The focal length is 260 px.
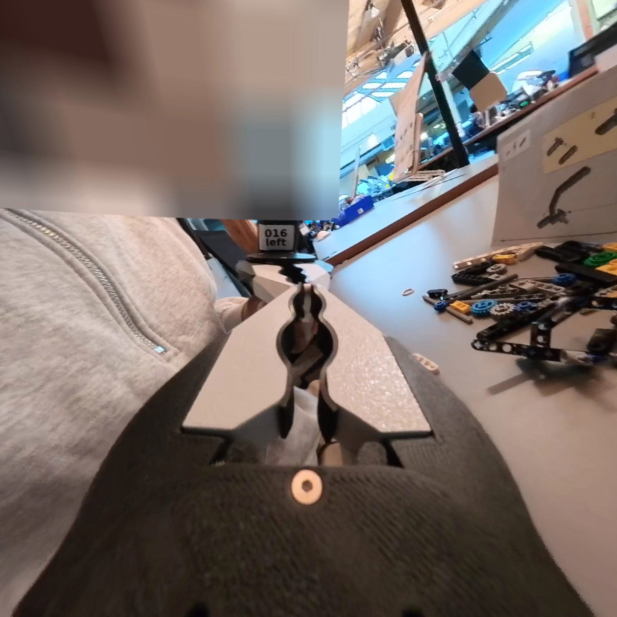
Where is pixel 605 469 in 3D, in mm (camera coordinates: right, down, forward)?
(122, 66, 106)

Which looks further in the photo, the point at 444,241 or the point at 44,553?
the point at 444,241

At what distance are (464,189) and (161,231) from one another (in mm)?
839

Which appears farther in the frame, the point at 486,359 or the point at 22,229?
the point at 486,359

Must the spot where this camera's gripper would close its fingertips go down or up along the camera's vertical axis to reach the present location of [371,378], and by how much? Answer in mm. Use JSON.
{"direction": "down", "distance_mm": 35}

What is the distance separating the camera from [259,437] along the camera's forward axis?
0.068 m

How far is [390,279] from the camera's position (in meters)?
0.454

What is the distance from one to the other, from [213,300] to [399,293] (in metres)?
0.256

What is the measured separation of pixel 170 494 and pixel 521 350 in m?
0.195

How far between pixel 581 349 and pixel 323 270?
6.93 inches

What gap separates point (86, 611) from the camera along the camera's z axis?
37 millimetres

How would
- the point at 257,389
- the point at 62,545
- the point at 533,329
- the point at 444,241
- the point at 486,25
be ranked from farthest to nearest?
the point at 486,25 > the point at 444,241 > the point at 533,329 > the point at 257,389 > the point at 62,545

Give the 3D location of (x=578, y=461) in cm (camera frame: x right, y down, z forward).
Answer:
(11.8, 6.7, 11.3)

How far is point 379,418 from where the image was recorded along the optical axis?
0.067 metres

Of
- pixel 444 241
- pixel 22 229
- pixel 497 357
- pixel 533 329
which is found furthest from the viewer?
pixel 444 241

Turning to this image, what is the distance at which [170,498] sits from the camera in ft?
0.158

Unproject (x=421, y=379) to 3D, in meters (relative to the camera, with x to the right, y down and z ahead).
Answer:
(0.034, 0.021, 0.078)

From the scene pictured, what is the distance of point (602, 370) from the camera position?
0.140 m

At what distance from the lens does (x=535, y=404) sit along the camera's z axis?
0.143 meters

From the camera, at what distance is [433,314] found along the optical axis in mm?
280

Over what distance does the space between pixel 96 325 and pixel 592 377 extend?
280mm

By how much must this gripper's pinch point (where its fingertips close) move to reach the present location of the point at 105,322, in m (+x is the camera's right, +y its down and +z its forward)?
(-0.125, 0.023, 0.007)

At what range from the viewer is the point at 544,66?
421.9 centimetres

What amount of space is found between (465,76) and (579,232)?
2.980m

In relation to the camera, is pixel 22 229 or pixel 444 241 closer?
pixel 22 229

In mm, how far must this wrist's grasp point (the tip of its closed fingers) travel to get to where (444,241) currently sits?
422

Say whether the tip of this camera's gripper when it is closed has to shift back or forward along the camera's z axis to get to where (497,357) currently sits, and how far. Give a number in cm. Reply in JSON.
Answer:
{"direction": "forward", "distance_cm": 3.2}
